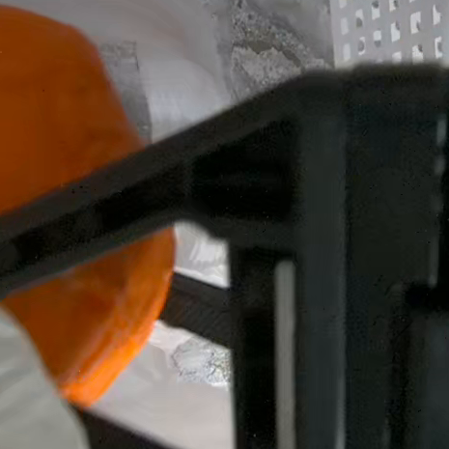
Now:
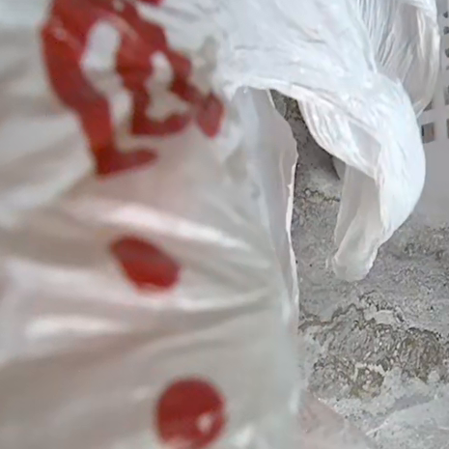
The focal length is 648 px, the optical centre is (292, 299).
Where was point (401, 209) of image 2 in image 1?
hidden
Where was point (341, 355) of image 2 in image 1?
out of view
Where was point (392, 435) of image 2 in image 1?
out of view
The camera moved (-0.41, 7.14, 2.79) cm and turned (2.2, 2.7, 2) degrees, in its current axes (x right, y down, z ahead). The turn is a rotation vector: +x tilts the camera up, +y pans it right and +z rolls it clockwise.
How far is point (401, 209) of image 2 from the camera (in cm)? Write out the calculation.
Same point in image 1: hidden, so can't triangulate
Depth ≈ 22.7 cm
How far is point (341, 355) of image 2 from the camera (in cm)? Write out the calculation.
Same point in image 1: out of view, so can't triangulate
Depth ≈ 30.9 cm
